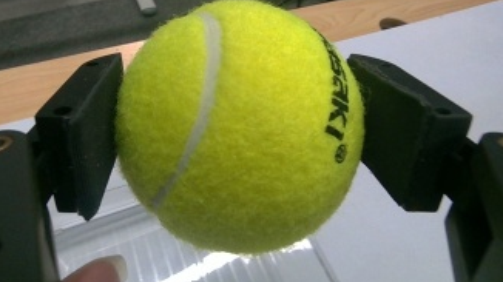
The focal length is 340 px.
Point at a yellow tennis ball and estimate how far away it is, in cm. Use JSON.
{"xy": [238, 122], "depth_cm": 5.9}
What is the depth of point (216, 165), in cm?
6.0
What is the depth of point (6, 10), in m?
1.51
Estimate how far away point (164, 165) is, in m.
0.07
